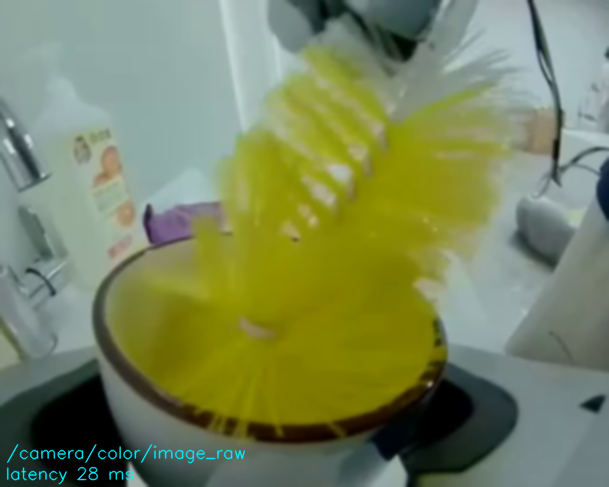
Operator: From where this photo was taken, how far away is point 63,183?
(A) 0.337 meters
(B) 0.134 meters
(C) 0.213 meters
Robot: C
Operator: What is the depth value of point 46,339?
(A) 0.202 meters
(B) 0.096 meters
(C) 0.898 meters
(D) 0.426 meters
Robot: A
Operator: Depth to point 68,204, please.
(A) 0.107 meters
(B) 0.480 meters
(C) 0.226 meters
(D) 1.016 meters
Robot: C
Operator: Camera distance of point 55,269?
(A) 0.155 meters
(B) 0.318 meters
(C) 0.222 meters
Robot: C
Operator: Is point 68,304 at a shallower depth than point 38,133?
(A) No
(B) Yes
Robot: A
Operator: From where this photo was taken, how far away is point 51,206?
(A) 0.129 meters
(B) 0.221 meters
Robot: B
